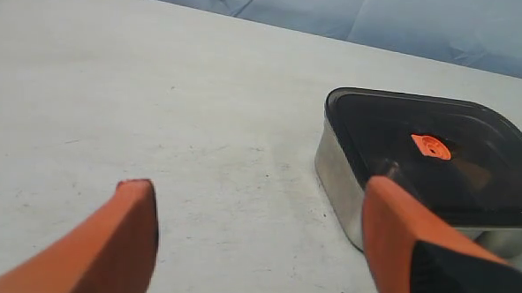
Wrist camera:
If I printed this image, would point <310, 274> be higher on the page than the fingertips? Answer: No.
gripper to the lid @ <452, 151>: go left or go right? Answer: Right.
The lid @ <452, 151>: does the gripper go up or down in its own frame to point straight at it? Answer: Down.
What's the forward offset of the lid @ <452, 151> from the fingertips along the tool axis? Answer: 10.5 inches.
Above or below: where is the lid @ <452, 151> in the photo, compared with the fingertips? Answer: Above.
